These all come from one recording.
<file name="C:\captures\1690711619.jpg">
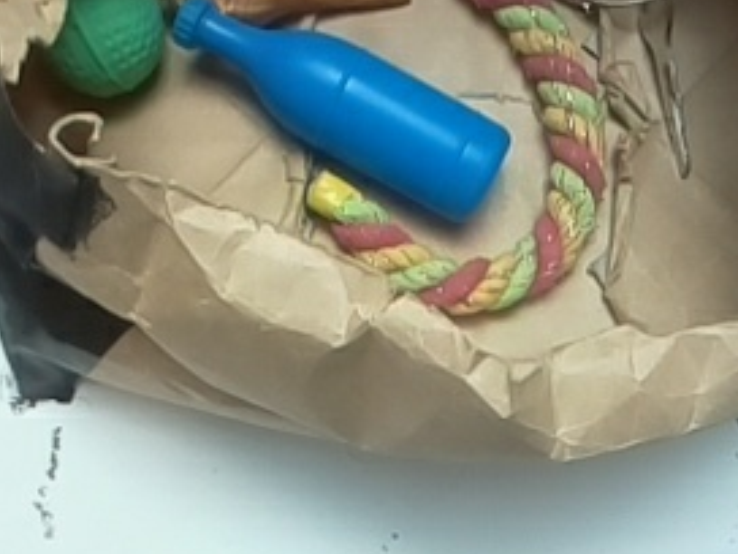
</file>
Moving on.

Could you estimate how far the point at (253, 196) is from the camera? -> 0.30 m.
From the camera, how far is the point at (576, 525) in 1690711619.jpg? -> 0.29 m.
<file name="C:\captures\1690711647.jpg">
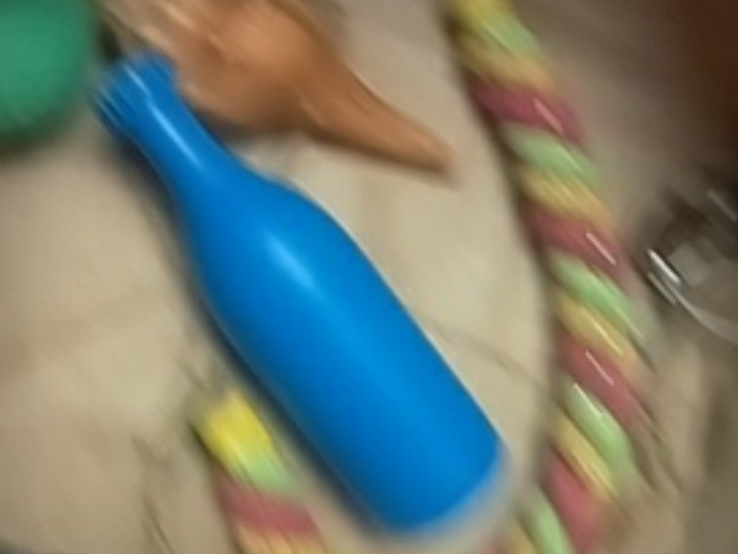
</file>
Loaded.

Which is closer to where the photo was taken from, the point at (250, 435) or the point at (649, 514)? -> The point at (250, 435).
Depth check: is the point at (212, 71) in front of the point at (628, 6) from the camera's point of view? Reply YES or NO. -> YES.
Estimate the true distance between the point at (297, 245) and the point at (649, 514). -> 0.11 m.
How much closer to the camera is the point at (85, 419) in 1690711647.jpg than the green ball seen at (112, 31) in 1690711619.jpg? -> 0.09 m.
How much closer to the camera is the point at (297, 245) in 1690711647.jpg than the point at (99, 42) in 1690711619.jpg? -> 0.10 m.
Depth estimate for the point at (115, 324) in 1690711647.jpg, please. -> 0.19 m.
